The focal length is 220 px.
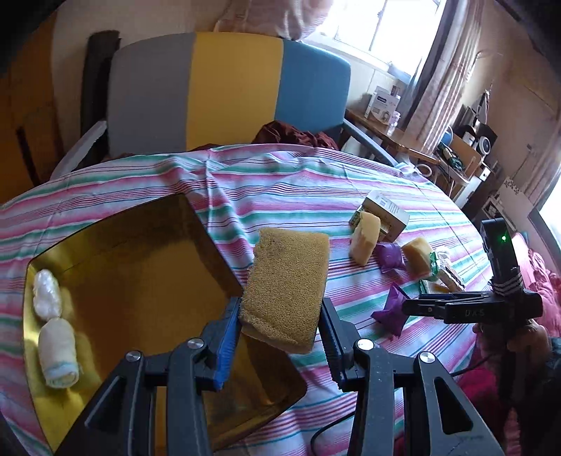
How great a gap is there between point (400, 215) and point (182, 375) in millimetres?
416

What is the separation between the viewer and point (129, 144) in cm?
68.1

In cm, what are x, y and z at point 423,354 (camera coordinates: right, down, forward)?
(5.6, 4.2, 6.2)

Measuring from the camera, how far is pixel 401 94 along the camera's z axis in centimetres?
113.0

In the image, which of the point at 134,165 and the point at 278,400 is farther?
the point at 134,165

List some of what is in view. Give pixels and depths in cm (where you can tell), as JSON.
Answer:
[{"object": "white printed carton", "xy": [382, 105], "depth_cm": 97.0}, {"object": "wooden side table", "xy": [392, 135], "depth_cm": 98.2}, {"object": "bright window", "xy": [364, 25]}]

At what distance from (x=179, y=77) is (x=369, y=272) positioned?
3.014 feet

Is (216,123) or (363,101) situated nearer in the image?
(216,123)

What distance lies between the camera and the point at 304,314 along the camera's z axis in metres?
0.10

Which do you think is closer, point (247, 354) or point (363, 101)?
point (247, 354)

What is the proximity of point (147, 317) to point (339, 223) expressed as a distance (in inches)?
13.05

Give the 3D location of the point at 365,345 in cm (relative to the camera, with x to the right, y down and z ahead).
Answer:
(3.4, 3.9, 7.2)

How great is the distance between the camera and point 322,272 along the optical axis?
0.388 ft

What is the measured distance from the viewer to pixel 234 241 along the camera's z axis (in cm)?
28.3

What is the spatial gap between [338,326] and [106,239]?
0.30 meters

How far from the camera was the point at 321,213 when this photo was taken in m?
0.38

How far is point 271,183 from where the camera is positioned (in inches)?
15.63

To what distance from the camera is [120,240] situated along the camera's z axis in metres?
0.24
